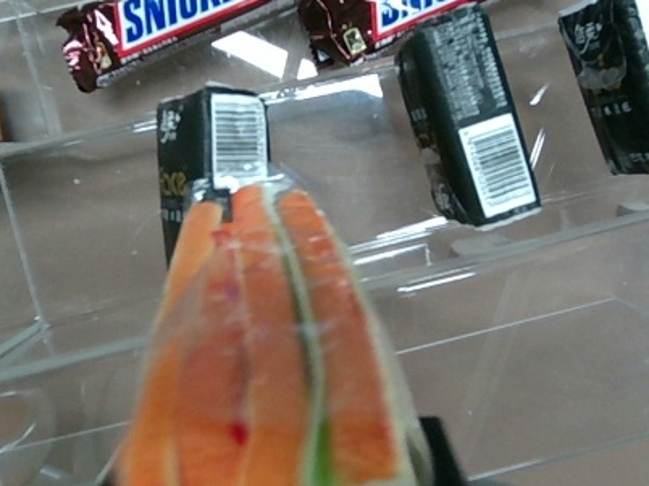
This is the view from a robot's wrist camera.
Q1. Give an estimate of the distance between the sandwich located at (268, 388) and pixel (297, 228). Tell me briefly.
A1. Straight-line distance, the sandwich located at (268, 388) to pixel (297, 228): 4.4 centimeters.

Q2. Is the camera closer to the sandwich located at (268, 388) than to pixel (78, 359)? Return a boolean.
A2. True

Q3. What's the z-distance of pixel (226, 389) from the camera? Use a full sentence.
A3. The distance between the lens and pixel (226, 389) is 12.4 centimeters.

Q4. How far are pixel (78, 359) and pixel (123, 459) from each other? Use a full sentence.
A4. The vector from pixel (78, 359) to pixel (123, 459) has a length of 11.3 centimeters.

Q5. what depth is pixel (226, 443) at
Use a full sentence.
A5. Pixel (226, 443) appears at a camera distance of 11.7 centimeters.

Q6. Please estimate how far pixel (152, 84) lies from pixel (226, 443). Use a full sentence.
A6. A string stretched from pixel (152, 84) to pixel (226, 443) would measure 26.6 centimeters.

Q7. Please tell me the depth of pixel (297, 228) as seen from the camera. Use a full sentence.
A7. Looking through the camera, pixel (297, 228) is about 15.3 centimeters away.

